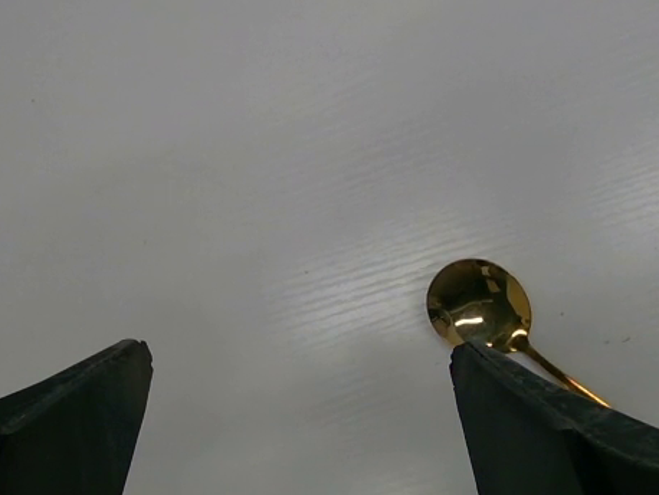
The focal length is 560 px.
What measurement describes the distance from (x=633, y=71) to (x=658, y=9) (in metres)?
0.027

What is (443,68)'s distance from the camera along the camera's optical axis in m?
0.265

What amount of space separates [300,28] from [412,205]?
106 mm

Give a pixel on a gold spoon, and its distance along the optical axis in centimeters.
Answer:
(478, 302), 22.8 centimeters

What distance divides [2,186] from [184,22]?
0.143 meters

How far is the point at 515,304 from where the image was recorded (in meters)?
0.234

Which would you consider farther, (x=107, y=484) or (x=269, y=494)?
(x=269, y=494)

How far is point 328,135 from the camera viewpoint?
10.89 inches

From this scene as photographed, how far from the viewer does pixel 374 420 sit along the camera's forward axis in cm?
25.7

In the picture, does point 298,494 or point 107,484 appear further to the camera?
point 298,494

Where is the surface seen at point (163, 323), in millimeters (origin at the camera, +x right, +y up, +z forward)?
(-87, -39, 290)

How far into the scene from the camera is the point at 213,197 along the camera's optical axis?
28.9 cm

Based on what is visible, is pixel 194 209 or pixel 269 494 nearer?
pixel 269 494

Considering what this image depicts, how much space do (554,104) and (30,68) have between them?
11.25 inches

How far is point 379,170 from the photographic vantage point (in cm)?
26.8

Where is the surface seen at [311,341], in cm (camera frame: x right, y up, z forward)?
(-0.9, -4.5, 26.8)

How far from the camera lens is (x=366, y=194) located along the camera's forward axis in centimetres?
26.9

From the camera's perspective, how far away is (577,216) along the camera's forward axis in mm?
243
